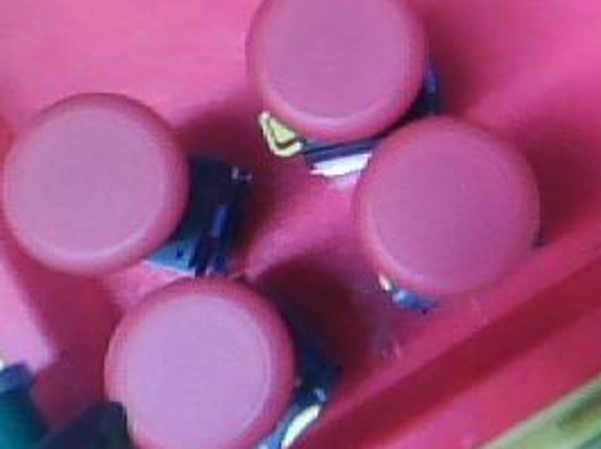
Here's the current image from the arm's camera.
**Question:** Quick check: width of the red button at x=96, y=173?
**Answer:** about 3.8 cm

